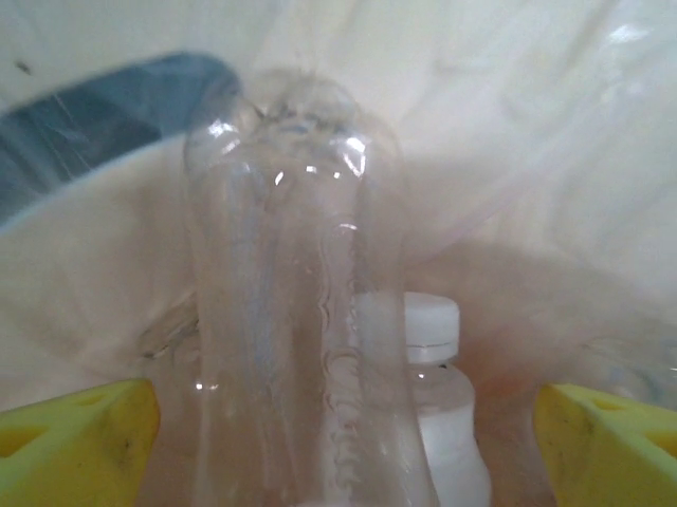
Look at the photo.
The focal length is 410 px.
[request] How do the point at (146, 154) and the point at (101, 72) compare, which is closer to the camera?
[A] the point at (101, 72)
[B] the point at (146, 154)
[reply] [A]
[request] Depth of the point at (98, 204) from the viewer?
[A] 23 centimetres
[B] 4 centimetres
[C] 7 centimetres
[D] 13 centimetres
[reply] [D]
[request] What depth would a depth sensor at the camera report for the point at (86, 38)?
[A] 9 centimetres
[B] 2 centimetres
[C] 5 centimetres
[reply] [A]
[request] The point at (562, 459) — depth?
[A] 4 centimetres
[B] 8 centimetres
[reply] [B]
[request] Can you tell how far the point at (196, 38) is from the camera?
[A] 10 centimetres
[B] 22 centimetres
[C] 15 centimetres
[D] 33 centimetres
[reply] [A]
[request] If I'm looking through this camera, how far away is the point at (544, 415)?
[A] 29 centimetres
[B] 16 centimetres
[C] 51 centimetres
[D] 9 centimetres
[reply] [D]
